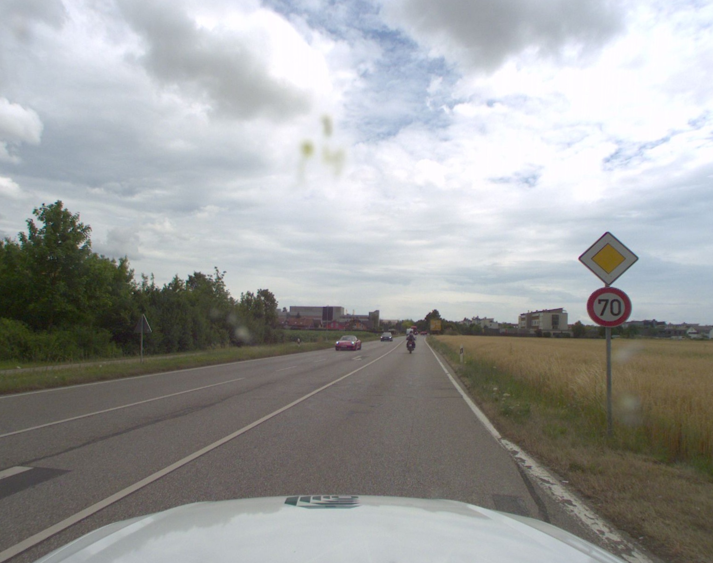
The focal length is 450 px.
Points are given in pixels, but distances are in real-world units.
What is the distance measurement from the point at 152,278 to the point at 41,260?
13351 mm

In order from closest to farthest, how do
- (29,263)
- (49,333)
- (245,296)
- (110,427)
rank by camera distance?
(110,427), (29,263), (49,333), (245,296)

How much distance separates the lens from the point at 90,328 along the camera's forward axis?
22788mm

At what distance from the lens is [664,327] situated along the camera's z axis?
6840 millimetres

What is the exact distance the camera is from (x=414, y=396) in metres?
10.8

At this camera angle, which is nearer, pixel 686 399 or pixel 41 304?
pixel 686 399

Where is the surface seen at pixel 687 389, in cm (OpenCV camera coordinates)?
(567, 188, 823)

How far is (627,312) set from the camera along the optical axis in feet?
22.9

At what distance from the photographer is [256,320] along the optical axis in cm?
4727

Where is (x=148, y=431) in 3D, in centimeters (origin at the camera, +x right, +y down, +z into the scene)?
(-317, 224, 637)

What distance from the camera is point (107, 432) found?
245 inches

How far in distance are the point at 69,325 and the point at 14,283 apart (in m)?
3.44

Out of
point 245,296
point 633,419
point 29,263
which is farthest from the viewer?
point 245,296

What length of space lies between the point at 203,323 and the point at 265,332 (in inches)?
651

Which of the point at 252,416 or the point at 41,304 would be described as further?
the point at 41,304

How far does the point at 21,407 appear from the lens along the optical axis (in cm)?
818

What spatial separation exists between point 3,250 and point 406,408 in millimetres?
22163

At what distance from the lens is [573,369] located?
487 inches

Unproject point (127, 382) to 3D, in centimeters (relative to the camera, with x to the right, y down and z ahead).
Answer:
(-674, 292, 1243)

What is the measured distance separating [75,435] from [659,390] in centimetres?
965

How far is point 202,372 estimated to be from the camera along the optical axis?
52.1 feet

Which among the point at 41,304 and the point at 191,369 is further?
the point at 41,304

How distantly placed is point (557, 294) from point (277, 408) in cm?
536
